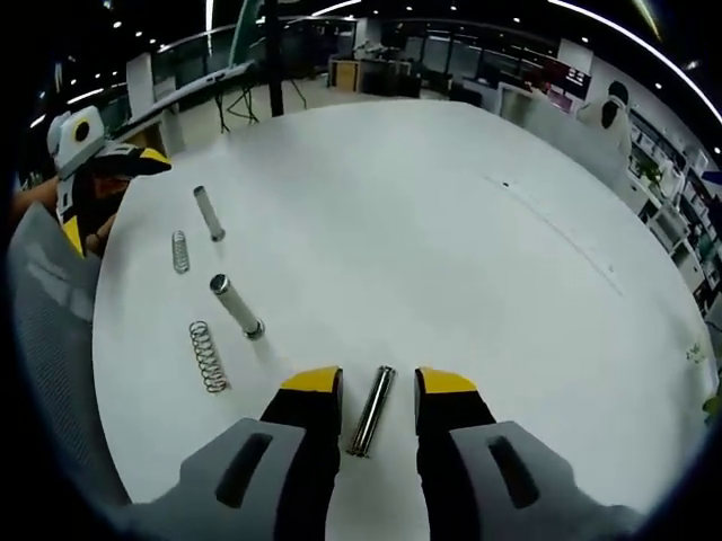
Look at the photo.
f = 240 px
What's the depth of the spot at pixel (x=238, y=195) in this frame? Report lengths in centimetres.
About 25.9 centimetres
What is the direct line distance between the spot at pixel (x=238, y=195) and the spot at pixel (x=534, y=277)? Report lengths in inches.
About 13.8 inches
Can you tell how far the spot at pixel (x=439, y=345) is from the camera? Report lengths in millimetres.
About 156 millimetres
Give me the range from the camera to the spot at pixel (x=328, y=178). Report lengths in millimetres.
About 285 millimetres
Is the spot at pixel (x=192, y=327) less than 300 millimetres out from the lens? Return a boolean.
True
